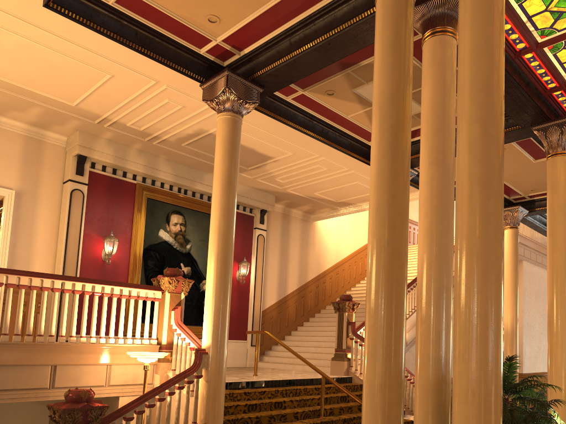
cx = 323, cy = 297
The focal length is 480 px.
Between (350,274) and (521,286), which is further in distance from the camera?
(521,286)

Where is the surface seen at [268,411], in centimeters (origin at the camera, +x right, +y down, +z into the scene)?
(-81, 183, 771)

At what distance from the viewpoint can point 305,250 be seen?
599 inches

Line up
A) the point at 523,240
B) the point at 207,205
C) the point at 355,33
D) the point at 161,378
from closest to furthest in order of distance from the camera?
1. the point at 355,33
2. the point at 161,378
3. the point at 207,205
4. the point at 523,240

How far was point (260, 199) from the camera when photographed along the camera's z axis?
13064 millimetres

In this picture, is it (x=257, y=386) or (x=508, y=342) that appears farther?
(x=508, y=342)

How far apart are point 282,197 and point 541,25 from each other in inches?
341

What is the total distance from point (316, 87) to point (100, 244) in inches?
227

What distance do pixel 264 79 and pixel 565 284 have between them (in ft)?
18.2

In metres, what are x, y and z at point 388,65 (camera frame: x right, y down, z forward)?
(0.56, -2.02, 4.19)

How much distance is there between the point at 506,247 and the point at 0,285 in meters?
11.1

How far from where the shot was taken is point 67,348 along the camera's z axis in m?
6.30

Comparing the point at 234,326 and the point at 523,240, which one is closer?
the point at 234,326

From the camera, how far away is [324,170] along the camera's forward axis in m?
11.4

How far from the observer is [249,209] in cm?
1332

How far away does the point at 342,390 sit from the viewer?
7883 mm

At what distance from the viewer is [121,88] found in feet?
26.2

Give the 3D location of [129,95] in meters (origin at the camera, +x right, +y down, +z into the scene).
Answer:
(-3.33, -3.45, 8.21)

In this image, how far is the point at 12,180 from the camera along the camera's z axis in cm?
928

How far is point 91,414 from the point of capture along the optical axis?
16.9 feet

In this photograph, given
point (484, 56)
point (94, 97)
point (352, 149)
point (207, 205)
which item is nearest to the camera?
point (484, 56)

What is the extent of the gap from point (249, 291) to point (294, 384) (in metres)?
4.77

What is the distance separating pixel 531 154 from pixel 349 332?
207 inches
